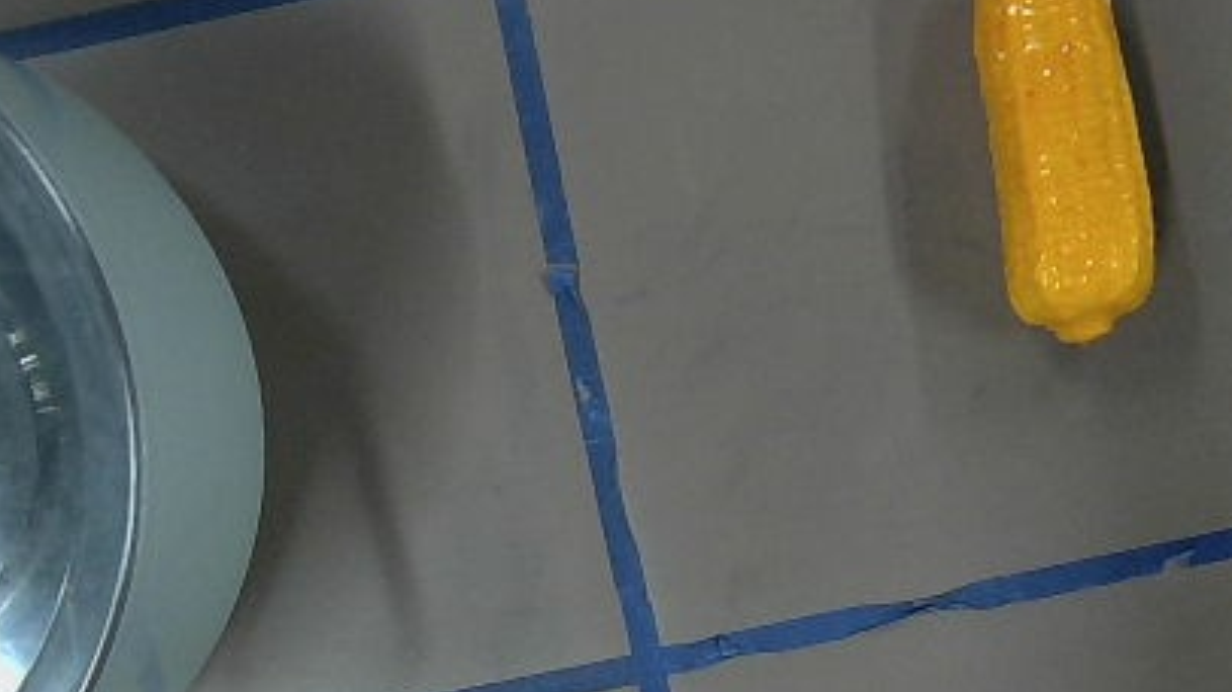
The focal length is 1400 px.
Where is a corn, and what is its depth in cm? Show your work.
Location: (1072, 192)
Edge pixels: (991, 119), (1129, 101)
Size in the image = √((1129 - 991)² + (119 - 101)²) = 139 px
Actual size ≈ 4.0 cm
Distance from the camera = focal length · actual size / size in the image = 1400 · 4.0 / 139 = 40.3 cm
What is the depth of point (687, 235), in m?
0.449
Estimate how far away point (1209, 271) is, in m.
0.451
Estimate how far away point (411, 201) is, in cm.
44.7
